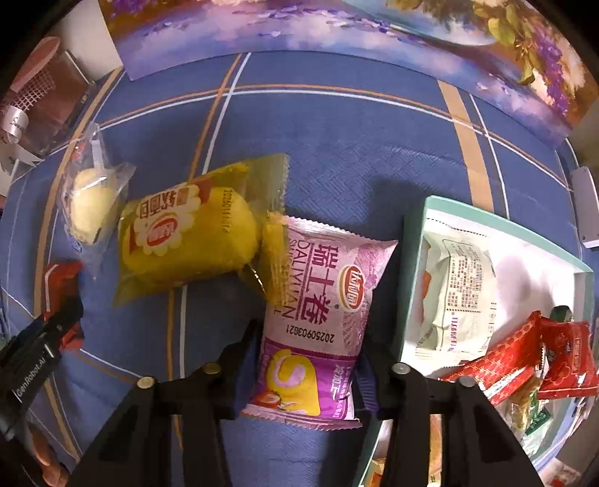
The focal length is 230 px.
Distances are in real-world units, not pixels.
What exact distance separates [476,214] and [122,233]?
0.20 meters

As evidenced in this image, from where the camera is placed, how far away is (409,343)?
0.394 feet

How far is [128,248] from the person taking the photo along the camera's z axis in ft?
0.30

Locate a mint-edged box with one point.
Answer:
(505, 232)

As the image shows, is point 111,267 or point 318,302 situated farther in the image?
point 111,267

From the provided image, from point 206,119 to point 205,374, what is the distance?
171mm

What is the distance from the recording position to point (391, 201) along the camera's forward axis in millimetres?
133

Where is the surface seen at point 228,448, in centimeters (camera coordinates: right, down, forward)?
(-5.1, 12.8, 11.4)

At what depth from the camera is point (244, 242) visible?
92mm

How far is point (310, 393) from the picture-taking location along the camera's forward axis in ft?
0.29

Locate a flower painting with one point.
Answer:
(337,34)

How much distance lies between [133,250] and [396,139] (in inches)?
7.03

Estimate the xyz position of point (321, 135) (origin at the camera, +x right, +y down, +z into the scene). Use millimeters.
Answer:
(13, -86, 138)

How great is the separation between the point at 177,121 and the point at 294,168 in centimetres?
11.3

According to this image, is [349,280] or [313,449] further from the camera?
[313,449]

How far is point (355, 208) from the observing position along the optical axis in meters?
0.13

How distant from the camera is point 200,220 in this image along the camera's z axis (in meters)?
0.09

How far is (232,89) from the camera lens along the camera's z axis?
144mm

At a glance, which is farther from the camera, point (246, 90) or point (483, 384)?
point (246, 90)
